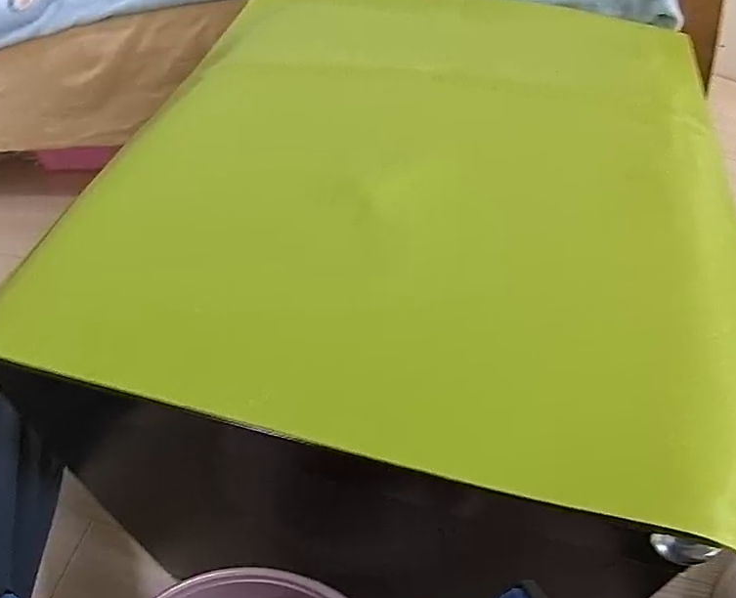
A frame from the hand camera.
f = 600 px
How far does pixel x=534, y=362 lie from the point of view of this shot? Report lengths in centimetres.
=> 26.7 centimetres.
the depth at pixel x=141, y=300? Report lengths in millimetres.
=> 308 millimetres.
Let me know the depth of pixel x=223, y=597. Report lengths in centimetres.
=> 38.2 centimetres.
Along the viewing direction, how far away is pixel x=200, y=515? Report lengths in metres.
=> 0.366 metres.
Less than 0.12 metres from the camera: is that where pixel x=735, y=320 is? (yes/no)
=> No.
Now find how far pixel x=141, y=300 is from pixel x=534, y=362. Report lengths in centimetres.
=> 20.3 centimetres.
